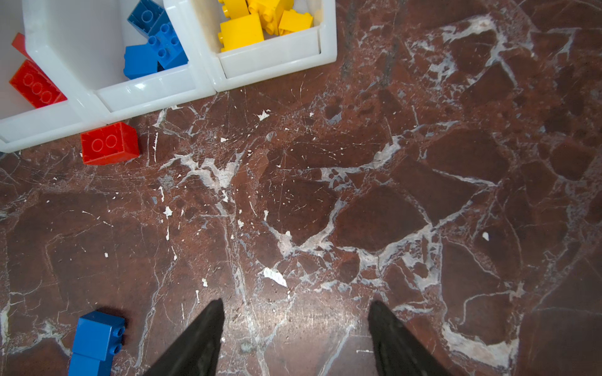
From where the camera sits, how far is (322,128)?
222 millimetres

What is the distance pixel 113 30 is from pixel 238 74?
183 mm

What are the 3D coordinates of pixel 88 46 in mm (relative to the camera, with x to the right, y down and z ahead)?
(-202, -132, 208)

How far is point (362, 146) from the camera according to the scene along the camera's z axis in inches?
8.51

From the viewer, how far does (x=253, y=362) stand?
208 mm

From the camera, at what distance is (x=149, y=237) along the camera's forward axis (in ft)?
0.754

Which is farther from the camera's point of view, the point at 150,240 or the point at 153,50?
the point at 150,240

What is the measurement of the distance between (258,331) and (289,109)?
215 mm

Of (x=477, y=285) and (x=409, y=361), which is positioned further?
(x=477, y=285)

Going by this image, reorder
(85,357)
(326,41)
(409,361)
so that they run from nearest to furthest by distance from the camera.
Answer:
(409,361)
(326,41)
(85,357)

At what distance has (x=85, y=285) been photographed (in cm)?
23.2

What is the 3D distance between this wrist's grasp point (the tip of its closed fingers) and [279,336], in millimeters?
142

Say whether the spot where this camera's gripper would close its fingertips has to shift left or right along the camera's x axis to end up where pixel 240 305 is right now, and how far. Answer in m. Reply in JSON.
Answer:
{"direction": "left", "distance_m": 0.052}

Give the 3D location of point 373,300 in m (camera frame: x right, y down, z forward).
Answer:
(0.076, 0.100, 0.202)

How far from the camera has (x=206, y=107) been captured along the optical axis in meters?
0.237

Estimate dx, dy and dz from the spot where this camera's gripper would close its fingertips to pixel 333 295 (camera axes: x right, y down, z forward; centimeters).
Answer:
(4.0, 4.6, 11.2)

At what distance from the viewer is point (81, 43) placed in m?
0.201

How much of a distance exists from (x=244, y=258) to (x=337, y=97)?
18.4 cm

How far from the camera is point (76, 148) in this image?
250mm

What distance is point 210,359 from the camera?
0.269 feet

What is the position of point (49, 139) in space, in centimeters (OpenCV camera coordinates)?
(-25.6, -4.9, 22.2)

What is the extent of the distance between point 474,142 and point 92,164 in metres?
0.389

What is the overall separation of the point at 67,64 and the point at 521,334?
45.6 cm

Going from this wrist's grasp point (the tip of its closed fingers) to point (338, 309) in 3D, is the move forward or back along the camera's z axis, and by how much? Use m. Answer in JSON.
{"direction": "forward", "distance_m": 0.110}

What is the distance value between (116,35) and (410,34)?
1.092 ft

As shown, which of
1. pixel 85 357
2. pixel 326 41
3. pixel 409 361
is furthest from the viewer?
pixel 85 357

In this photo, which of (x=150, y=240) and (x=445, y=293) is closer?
(x=445, y=293)
